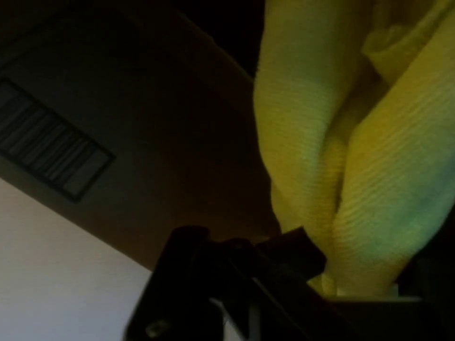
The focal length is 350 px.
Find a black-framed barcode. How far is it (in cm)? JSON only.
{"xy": [40, 142], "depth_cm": 21.3}
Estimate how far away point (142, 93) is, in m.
0.26
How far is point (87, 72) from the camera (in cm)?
24.0
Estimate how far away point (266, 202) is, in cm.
31.4
